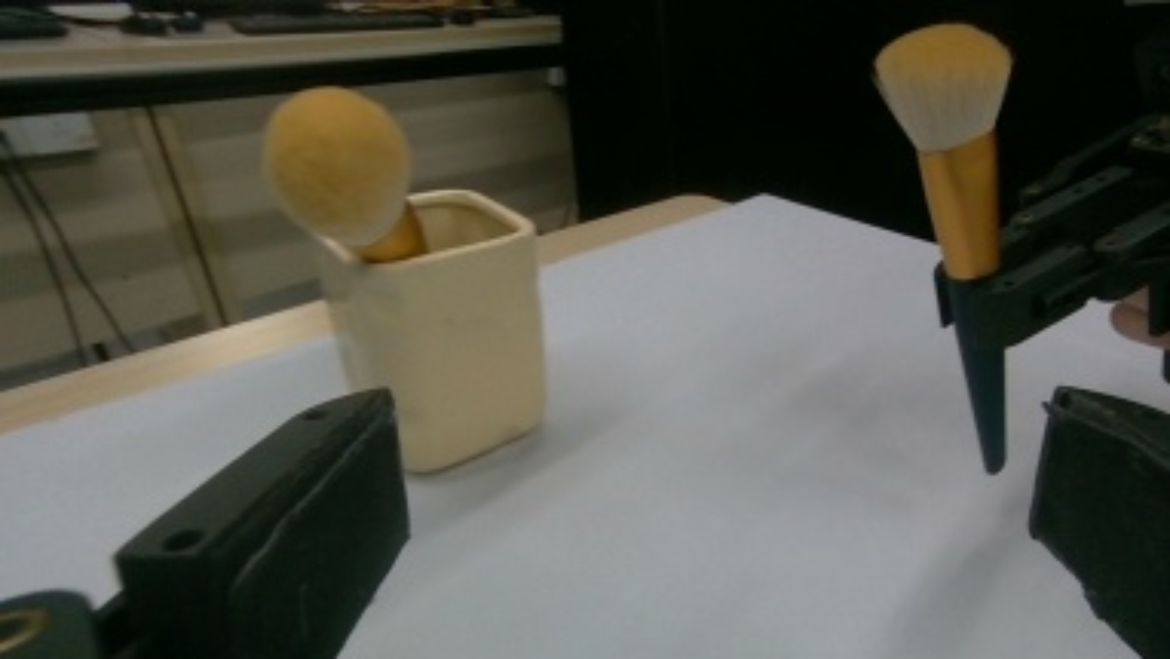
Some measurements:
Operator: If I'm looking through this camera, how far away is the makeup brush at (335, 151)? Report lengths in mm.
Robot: 208 mm
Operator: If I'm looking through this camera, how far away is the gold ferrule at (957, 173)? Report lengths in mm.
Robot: 199 mm
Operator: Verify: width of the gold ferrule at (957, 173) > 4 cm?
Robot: no
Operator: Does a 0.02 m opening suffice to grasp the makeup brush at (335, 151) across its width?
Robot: no
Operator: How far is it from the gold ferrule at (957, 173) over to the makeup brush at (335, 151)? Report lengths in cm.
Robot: 19 cm
